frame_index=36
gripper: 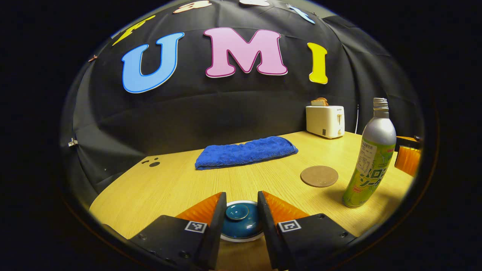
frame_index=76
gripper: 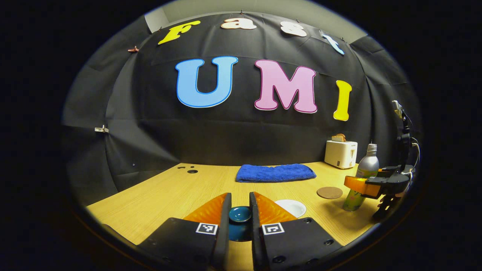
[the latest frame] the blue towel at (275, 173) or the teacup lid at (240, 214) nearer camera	the teacup lid
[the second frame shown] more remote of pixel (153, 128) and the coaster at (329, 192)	pixel (153, 128)
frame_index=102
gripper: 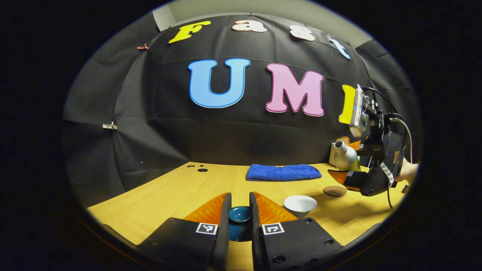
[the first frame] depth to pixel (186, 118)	489 millimetres
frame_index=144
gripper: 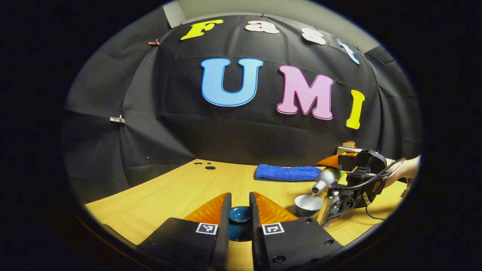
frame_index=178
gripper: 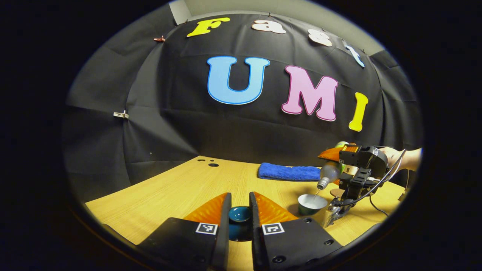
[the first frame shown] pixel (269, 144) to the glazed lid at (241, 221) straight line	410 millimetres
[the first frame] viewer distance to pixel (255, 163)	372 millimetres
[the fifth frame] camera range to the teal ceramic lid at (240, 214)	96 millimetres
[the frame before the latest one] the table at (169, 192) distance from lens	273 millimetres
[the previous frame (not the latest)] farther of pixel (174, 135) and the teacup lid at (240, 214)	pixel (174, 135)
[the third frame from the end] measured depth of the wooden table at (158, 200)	231 millimetres
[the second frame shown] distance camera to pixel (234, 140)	637 millimetres
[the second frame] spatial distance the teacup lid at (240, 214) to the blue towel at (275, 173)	447 millimetres
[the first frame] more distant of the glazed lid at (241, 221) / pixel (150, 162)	pixel (150, 162)
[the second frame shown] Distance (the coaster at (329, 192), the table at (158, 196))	546 millimetres
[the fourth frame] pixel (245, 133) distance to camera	656 millimetres
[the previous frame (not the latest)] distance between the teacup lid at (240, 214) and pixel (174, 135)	679 millimetres
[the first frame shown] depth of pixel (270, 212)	87 millimetres
